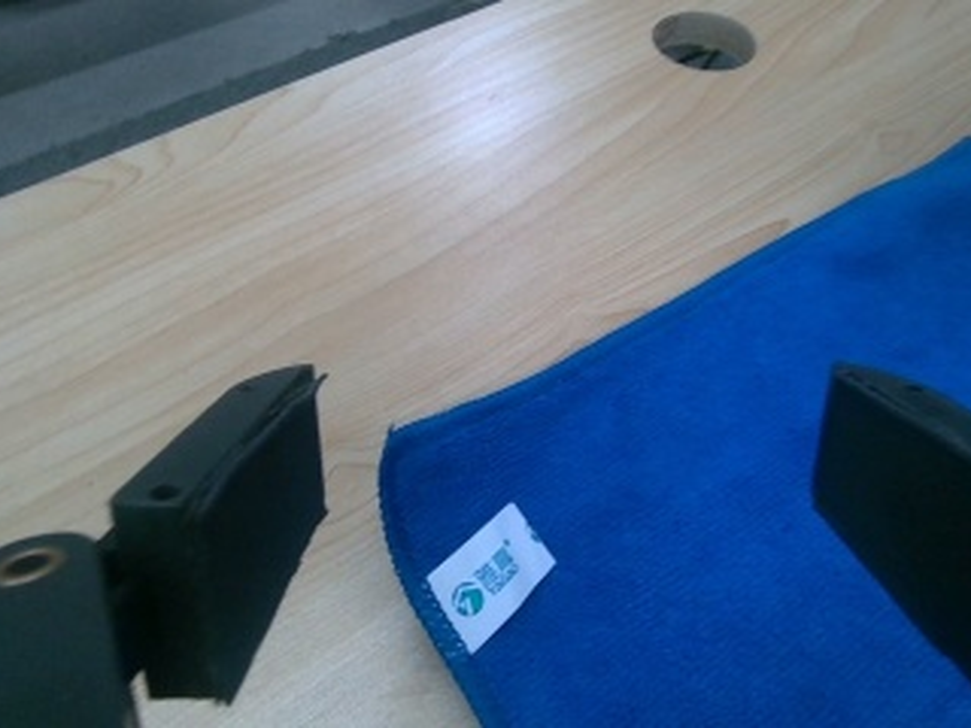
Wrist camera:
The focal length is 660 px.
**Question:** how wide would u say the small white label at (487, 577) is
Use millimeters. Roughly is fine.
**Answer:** 20 mm.

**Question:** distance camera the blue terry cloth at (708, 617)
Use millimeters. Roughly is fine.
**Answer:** 170 mm.

